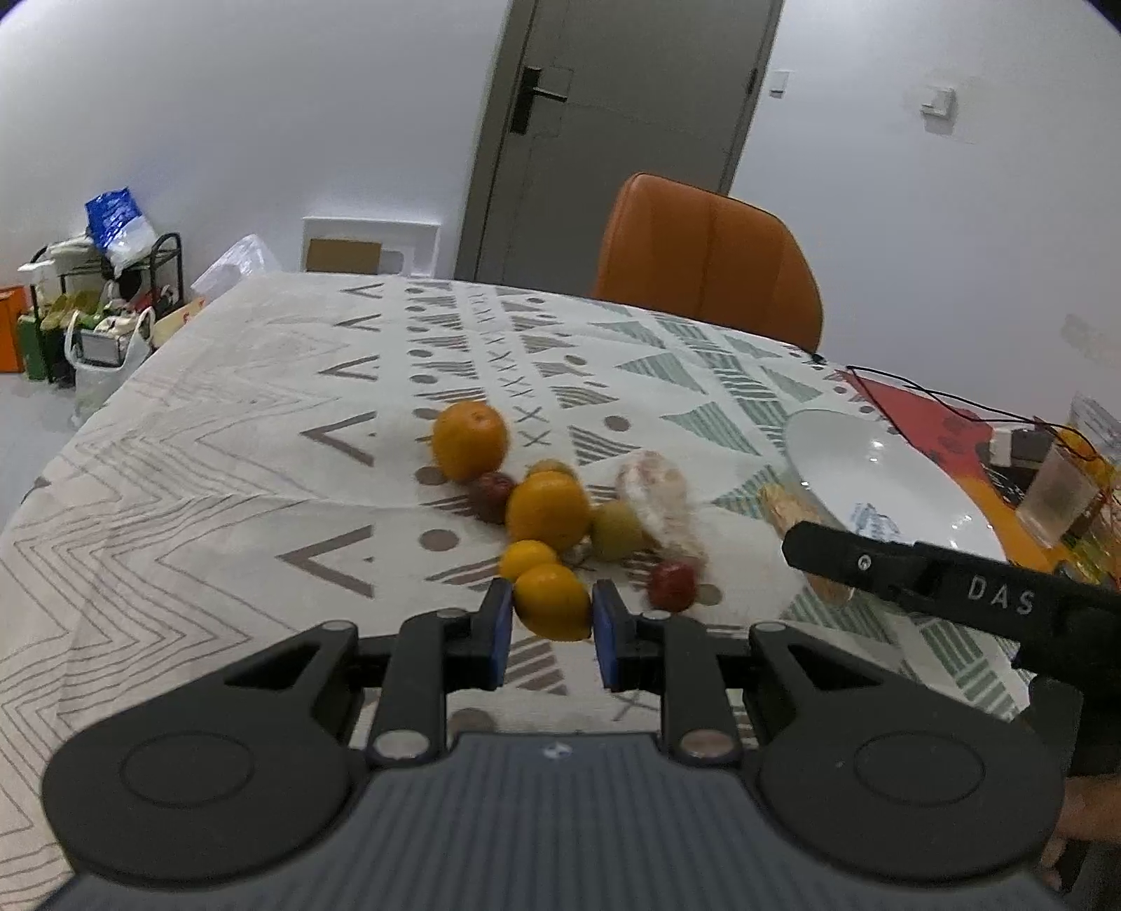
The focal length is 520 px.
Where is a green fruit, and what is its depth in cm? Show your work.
Pixel: (616, 532)
Edge pixels: (600, 505), (625, 557)
Size in the image = √((625 - 600)² + (557 - 505)²) = 58 px
Physical size ≈ 2.7 cm
Distance = focal length × physical size / size in the image = 520 × 2.7 / 58 = 24.2 cm
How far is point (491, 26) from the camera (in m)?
1.135
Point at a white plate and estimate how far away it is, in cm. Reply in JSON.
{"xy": [877, 485], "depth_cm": 35.8}
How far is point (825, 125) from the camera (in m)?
1.098
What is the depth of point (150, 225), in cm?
121.8
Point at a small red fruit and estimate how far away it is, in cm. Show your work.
Pixel: (671, 586)
Edge pixels: (647, 586), (696, 586)
Size in the image = 696 - 647 = 49 px
Physical size ≈ 2.2 cm
Distance = focal length × physical size / size in the image = 520 × 2.2 / 49 = 23.3 cm
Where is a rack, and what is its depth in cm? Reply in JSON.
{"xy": [161, 254], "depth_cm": 121.2}
